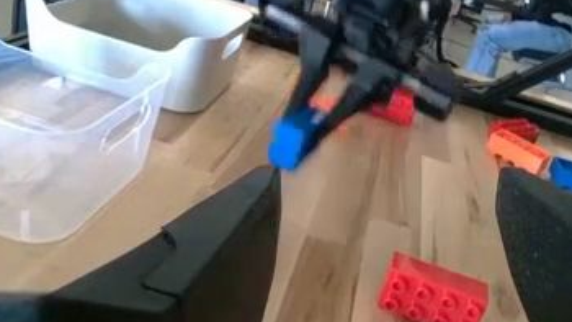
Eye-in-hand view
Identify whether the red block @ (432, 295) is left or right of the gripper in the image. Right
Along the approach direction, how far is the red block @ (432, 295) past the fingertips, in millimeters? Spell it out. One hundred sixty-seven millimetres
